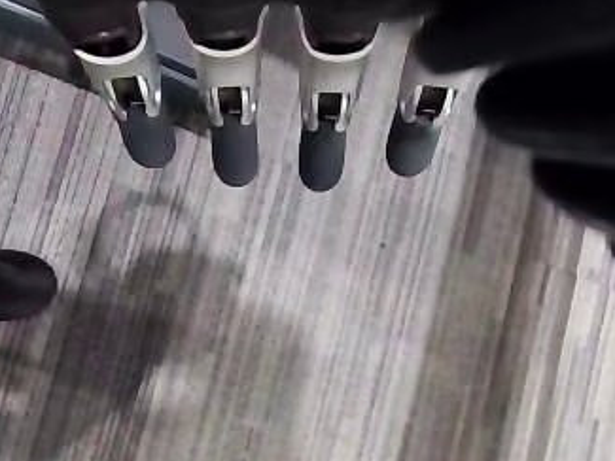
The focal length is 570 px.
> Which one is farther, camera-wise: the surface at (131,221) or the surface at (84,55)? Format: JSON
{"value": "surface at (131,221)"}
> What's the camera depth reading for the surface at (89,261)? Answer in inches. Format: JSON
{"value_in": 22.3}
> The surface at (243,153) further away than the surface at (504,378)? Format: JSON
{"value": false}
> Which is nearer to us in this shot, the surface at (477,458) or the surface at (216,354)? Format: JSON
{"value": "surface at (216,354)"}
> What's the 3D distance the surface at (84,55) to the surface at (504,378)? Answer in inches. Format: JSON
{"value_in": 28.9}
